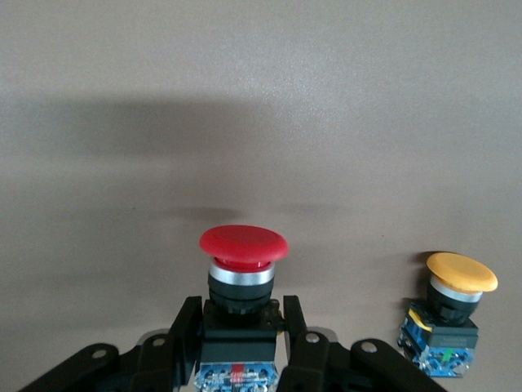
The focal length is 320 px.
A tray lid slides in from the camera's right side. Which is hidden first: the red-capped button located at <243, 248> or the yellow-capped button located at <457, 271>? the yellow-capped button
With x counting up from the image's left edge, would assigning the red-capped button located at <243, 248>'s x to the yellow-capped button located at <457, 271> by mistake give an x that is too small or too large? too small
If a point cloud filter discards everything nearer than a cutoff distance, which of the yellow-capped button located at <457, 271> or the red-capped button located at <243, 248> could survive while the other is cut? the yellow-capped button
